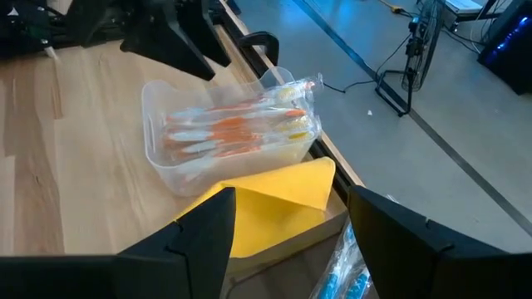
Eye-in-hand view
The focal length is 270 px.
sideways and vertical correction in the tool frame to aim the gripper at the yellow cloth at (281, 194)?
0.1 cm to the right, 10.2 cm down
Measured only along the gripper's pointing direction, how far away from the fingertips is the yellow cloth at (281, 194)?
17.6 cm
